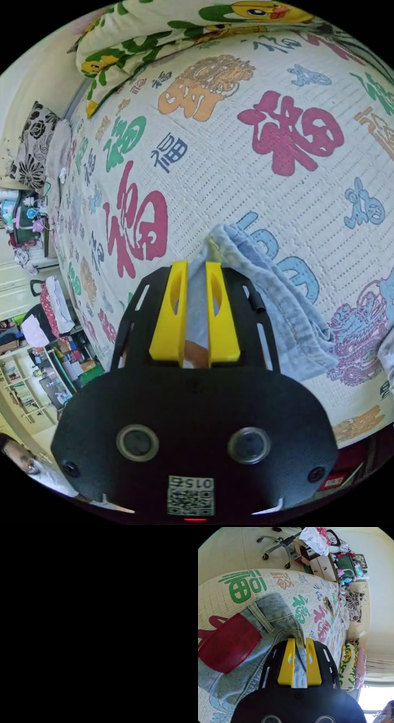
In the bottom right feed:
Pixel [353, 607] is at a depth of 121 centimeters.
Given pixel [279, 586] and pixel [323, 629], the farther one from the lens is pixel [323, 629].
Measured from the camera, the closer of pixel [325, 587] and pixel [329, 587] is pixel [325, 587].
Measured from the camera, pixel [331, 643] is 61 centimeters away.
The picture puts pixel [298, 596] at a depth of 29 centimeters.
